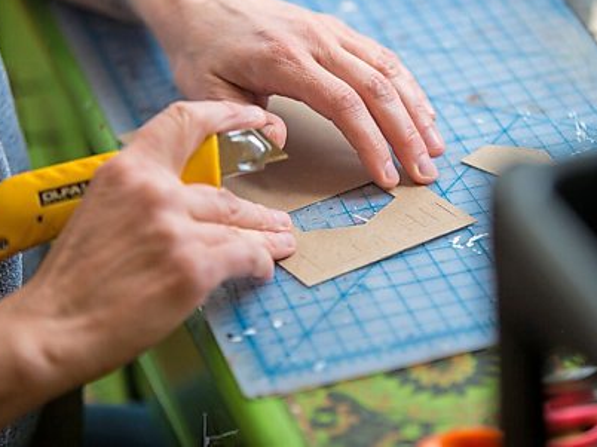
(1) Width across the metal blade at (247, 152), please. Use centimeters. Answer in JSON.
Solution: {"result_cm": 2.2}
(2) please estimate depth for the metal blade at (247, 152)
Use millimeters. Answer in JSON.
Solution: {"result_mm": 925}
